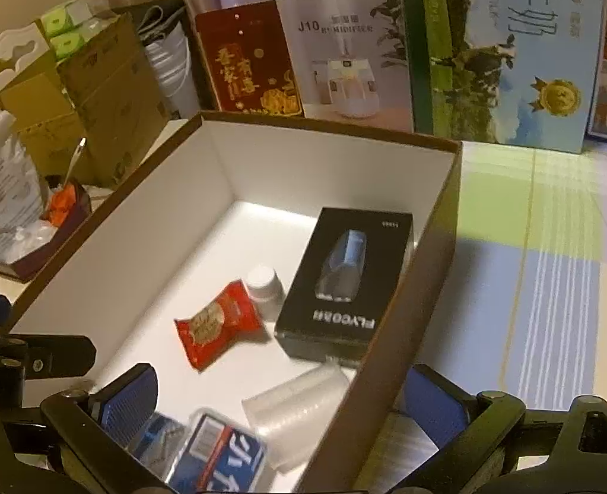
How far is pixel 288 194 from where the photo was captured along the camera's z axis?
428 mm

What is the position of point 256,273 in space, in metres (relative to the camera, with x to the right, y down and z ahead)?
(-0.036, 0.020, 0.342)

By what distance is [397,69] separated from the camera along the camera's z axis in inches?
17.35

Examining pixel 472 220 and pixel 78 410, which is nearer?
pixel 78 410

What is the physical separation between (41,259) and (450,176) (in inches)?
36.52

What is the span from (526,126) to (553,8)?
143 mm

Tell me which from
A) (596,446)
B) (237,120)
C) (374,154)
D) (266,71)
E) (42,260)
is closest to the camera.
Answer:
(596,446)

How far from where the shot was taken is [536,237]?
36.9 cm

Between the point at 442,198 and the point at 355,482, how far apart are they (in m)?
0.192

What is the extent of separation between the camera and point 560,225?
1.220 ft

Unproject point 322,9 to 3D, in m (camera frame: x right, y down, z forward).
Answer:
(0.022, -0.245, 0.412)

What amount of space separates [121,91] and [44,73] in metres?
0.263

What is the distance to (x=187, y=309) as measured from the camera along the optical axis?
0.390m

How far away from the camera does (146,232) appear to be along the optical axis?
0.376 metres

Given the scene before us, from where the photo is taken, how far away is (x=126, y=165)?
115.5 cm

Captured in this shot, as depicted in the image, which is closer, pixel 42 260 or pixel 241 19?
pixel 241 19

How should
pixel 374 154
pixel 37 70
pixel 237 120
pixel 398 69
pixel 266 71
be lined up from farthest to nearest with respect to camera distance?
pixel 37 70
pixel 266 71
pixel 398 69
pixel 237 120
pixel 374 154

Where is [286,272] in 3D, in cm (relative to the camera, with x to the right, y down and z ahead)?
(-1.5, 2.3, 39.8)

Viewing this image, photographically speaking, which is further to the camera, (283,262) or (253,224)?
(253,224)

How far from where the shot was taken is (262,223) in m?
0.447

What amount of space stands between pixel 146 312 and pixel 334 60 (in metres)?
0.327

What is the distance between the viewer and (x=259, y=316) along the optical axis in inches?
14.16

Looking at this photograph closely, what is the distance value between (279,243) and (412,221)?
0.132m
